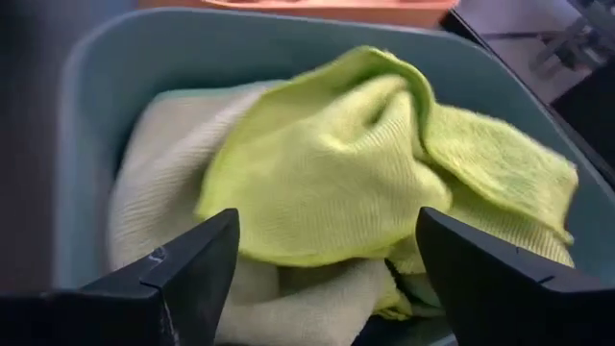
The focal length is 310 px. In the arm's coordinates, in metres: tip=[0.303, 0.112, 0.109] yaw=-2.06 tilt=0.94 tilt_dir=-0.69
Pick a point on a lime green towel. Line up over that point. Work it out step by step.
Lime green towel: pixel (327, 154)
Spot straight below the gripper: (321, 243)
Offset right in the image ≈ -0.004 m
Offset up in the image ≈ 0.029 m
Image right, in the arm's axes = (cos(yaw), sin(yaw)) = (cos(-2.06), sin(-2.06)) = (-0.470, -0.883)
Image up, in the arm's axes = (-sin(yaw), cos(yaw)) = (0.883, -0.470)
Move = offset right × image right + offset up × image up = -0.004 × (-0.470, -0.883) + 0.029 × (0.883, -0.470) = (0.027, -0.010) m
Target = tip + move = (0.303, 0.112) + (0.027, -0.010) = (0.330, 0.102) m
Distance to move = √(0.027² + (-0.010)²) = 0.029 m
Lined up to begin with (within 0.02 m)? 0.029 ≥ 0.02, so no
